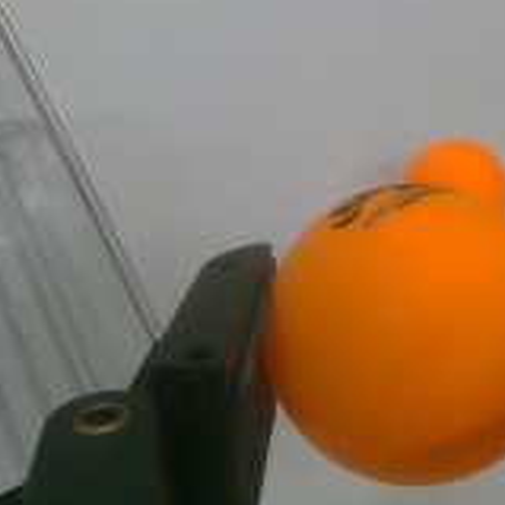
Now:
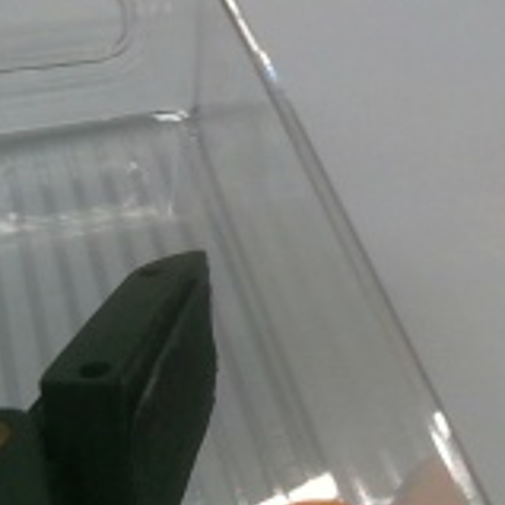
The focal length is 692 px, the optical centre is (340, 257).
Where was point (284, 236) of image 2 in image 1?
[100, 256]
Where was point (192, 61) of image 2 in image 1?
out of view
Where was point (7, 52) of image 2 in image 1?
out of view
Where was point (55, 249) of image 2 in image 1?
out of view
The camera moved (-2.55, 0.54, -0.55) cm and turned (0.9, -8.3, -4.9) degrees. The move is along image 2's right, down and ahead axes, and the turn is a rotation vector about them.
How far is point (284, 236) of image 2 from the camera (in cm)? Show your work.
Same point in image 1: (100, 256)
Lens distortion: small
With the camera's turn undone = (100, 256) rotated by (-0.9, 8.3, 4.9) degrees = (208, 251)
Shift in x = 208 − 284 = -76 px
Pixels from centre = 208 − 340 = -132 px
Depth = (focal length × move right − pixels from centre × move ahead) / shift = (692 × (-2.55) − (-132) × (-0.55)) / (-76) = (-1764.6 − 72.6) / (-76) = -1837.2 / (-76) = 24.2 cm
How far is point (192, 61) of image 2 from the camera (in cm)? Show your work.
Same point in image 1: out of view, so can't triangulate
Depth by eye ≈ 24.5 cm
